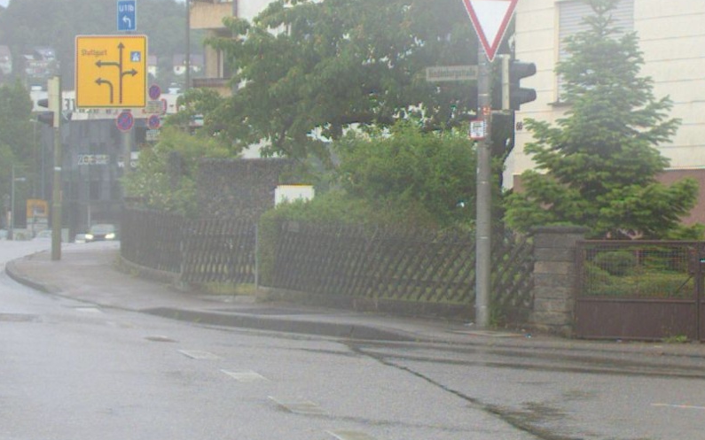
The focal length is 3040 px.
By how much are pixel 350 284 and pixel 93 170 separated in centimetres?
2820

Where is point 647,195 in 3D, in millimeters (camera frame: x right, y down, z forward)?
(3098, -260, 31920)

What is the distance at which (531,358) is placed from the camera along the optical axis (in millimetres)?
27114

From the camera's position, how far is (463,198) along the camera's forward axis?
36.4 m

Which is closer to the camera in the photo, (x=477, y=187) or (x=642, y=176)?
(x=642, y=176)

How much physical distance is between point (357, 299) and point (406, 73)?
348 inches

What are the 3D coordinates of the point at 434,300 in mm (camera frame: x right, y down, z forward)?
(892, 878, 33330)

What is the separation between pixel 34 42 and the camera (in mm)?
62172

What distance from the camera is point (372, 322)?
3140 cm

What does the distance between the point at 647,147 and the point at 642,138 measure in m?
0.11

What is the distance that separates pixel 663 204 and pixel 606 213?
0.61 metres

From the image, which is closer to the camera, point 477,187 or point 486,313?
point 486,313

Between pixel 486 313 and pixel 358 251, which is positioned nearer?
pixel 486 313

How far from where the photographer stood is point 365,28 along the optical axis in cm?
4257

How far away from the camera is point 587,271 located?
31.1 metres

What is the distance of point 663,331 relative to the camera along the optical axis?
30.6 metres

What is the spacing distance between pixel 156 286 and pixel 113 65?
76.8 feet

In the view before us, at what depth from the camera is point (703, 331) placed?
3016 cm

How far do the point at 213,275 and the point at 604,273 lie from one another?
9158 mm

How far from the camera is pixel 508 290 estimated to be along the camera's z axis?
104ft

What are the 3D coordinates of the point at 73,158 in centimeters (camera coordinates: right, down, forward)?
(-574, -127, 6232)
